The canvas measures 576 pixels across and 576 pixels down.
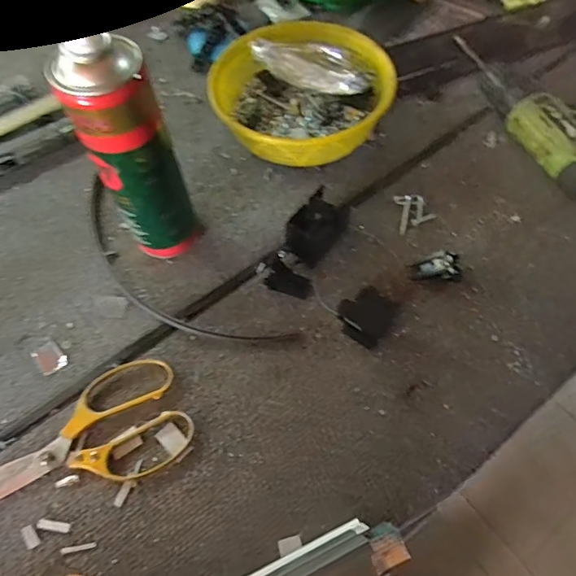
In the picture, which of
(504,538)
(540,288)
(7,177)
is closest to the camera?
(540,288)

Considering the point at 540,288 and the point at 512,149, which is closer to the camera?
the point at 540,288

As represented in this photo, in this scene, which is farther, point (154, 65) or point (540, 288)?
point (154, 65)

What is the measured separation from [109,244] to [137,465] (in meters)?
0.225

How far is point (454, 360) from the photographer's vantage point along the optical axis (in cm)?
42.7

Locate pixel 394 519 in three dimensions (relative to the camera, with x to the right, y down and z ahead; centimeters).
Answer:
(8.2, 17.7, 36.7)

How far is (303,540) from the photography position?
0.360 metres

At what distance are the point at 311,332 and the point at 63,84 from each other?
10.82 inches

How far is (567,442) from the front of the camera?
1.281 metres

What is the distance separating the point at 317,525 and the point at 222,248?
10.50 inches

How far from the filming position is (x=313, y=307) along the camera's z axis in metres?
0.452

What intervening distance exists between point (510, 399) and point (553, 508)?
1.070 meters

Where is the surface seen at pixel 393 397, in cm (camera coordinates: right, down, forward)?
(9.1, 9.4, 41.2)

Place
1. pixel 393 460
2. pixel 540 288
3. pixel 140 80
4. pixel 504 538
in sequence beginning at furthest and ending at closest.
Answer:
pixel 504 538, pixel 540 288, pixel 393 460, pixel 140 80

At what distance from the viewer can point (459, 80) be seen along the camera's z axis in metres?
0.588

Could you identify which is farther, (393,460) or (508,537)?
(508,537)

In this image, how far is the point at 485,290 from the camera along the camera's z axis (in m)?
0.461

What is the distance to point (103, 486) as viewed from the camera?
379mm

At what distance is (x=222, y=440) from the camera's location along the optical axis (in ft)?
1.298

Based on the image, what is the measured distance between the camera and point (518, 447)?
1.293 meters

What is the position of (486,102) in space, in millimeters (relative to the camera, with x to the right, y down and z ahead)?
(236, -221, 567)

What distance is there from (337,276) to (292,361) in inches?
3.82

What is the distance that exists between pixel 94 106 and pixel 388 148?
1.096ft
